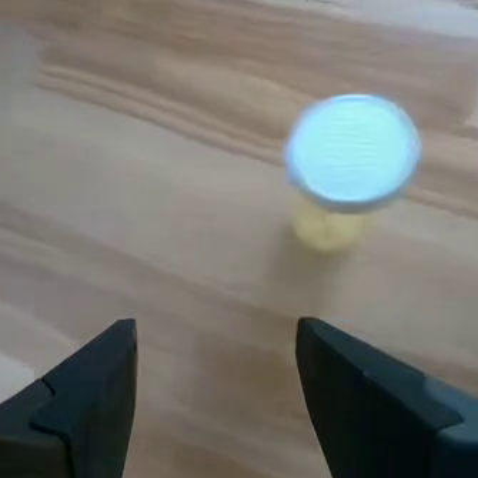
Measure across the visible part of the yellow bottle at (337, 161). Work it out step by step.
Real size ~ 2.7 cm
Endpoints: (295, 121), (383, 205)
Size in the image = sqrt((383 - 295)**2 + (205 - 121)**2) = 122 px
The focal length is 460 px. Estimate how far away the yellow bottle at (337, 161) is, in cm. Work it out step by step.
Distance from the camera = focal length * real size / size in the image = 460 * 2.7 / 122 = 10.2 cm
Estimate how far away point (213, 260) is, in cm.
16.7
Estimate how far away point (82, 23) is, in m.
0.199
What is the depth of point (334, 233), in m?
0.155
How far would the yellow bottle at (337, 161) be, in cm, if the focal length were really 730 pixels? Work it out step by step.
Distance from the camera = focal length * real size / size in the image = 730 * 2.7 / 122 = 16.2 cm
